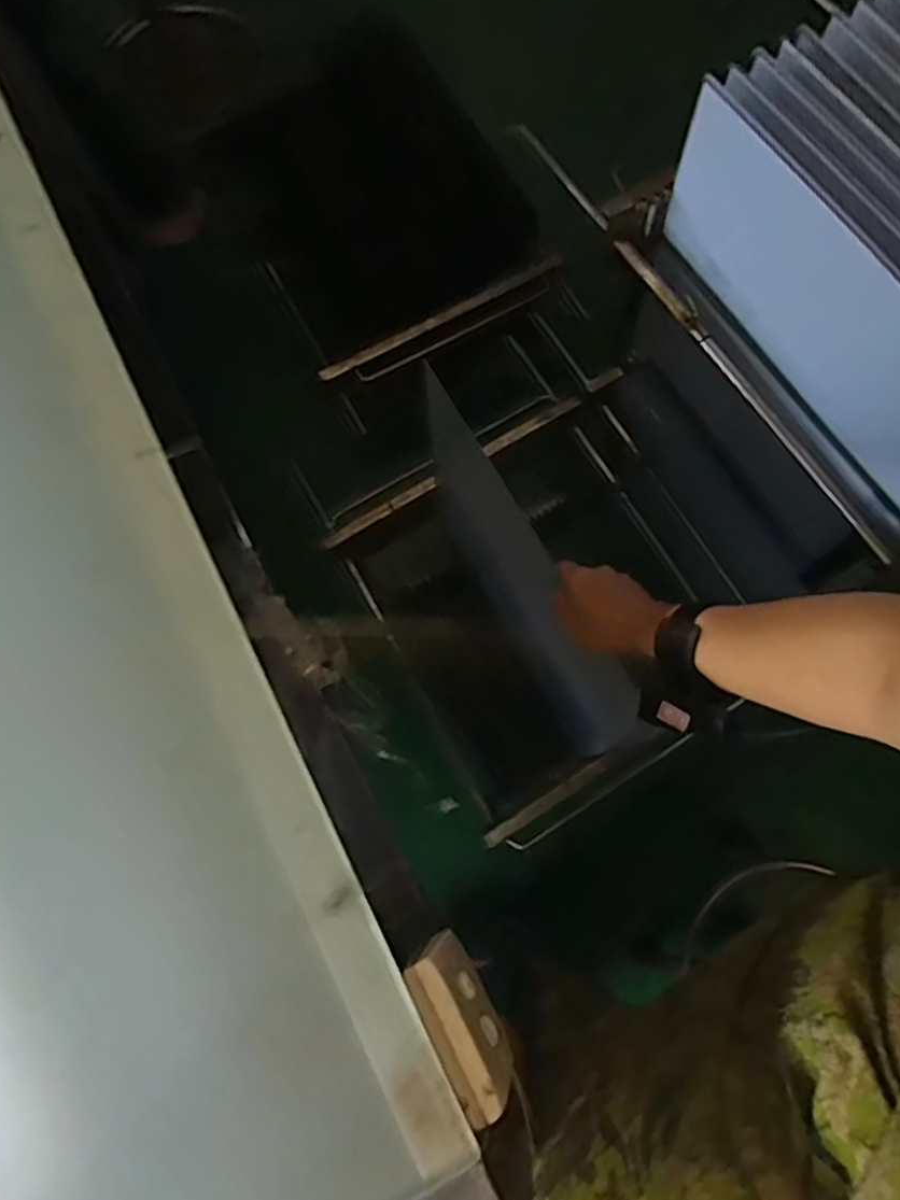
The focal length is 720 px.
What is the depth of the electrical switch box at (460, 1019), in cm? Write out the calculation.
Endpoints: (425, 944), (503, 1113)
Real span ≈ 11.0 cm
Span in the image = √((503 - 425)² + (1113 - 944)²) = 186 px
Depth = focal length · real span / span in the image = 720 · 11.0 / 186 = 42.6 cm
